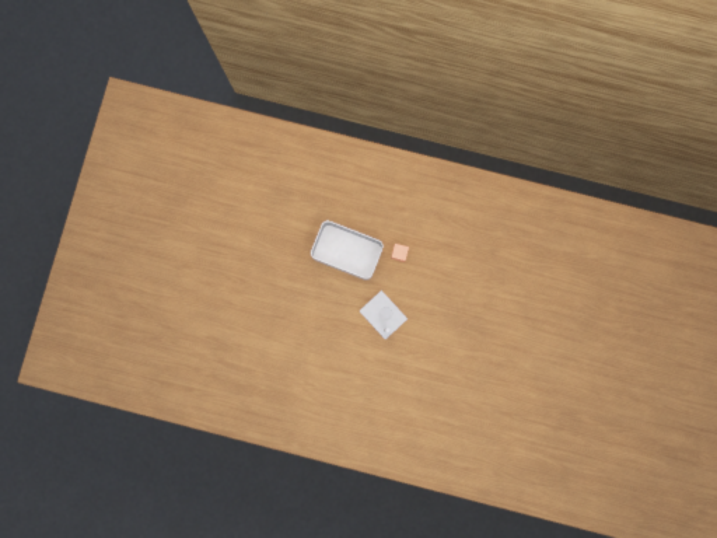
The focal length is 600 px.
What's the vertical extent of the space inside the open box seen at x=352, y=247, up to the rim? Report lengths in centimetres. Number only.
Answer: 3.9
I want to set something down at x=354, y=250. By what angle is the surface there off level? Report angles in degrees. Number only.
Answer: 0
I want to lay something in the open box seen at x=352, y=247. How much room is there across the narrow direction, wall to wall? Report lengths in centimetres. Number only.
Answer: 7.1
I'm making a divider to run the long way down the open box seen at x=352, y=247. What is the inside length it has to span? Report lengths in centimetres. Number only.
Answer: 11.5
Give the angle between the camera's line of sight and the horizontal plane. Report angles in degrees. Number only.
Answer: 85
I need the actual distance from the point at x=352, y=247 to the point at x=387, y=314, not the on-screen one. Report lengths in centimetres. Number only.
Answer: 14.2
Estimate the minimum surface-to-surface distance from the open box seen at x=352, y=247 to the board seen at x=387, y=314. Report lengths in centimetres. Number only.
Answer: 3.1
